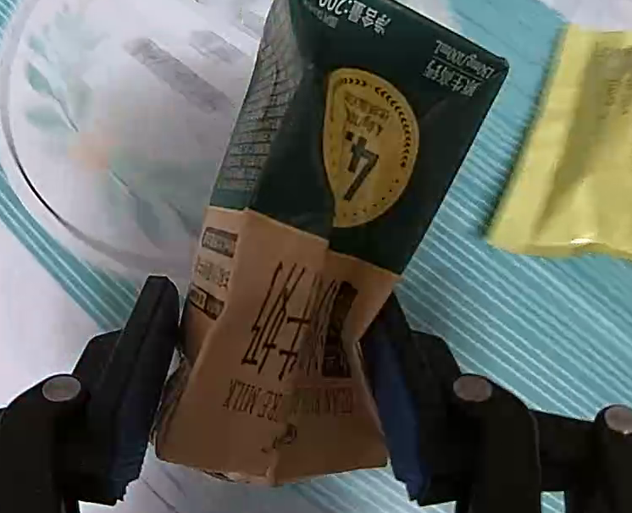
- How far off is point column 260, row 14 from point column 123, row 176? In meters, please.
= 0.090
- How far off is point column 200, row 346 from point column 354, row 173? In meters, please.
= 0.044
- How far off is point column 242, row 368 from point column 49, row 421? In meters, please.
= 0.038
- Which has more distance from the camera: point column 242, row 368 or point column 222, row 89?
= point column 222, row 89
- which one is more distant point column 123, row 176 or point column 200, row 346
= point column 123, row 176
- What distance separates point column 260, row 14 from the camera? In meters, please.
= 0.205
